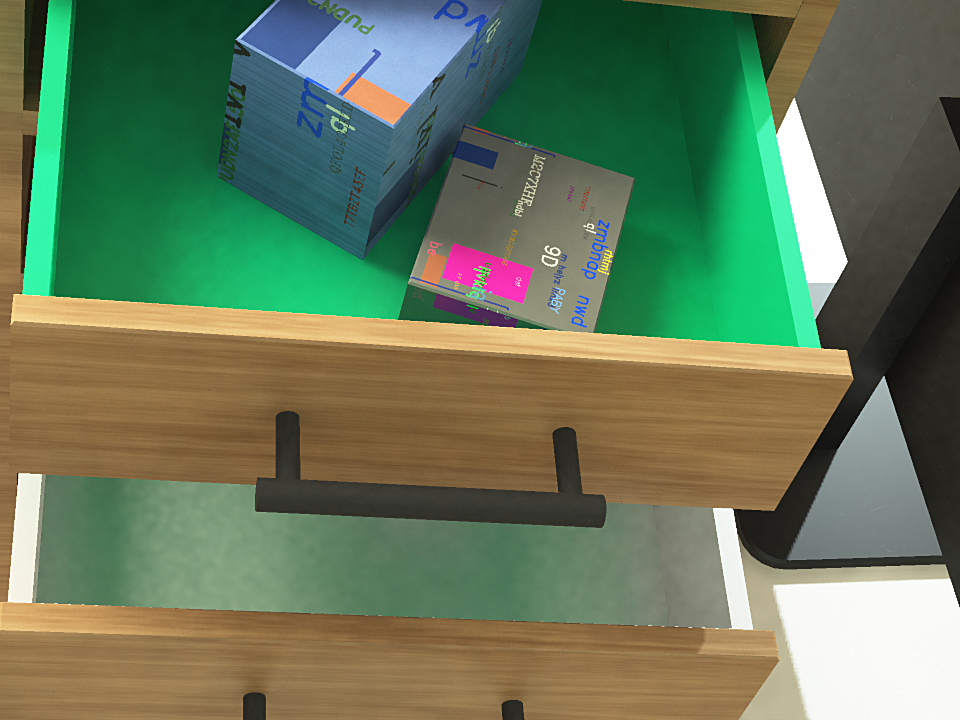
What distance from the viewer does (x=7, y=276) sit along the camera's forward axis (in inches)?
32.54

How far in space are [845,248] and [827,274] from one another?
0.369 feet

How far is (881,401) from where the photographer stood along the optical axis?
1.28 meters

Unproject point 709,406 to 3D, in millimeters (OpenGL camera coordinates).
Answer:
(76, -15, -645)

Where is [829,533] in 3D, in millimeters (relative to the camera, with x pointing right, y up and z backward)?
(218, -108, -1212)

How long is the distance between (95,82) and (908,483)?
0.68 meters

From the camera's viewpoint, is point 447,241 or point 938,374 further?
point 938,374

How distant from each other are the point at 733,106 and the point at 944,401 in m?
0.43

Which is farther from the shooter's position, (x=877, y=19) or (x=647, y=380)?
(x=877, y=19)

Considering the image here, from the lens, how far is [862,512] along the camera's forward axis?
1227 millimetres

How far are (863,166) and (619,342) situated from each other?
0.63 m

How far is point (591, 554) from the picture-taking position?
0.80 meters

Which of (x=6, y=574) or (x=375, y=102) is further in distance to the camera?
(x=6, y=574)

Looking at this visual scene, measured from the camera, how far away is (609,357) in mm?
622

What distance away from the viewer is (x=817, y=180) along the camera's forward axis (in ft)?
4.62

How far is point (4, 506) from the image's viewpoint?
97.4cm

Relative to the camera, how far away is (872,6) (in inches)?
47.43
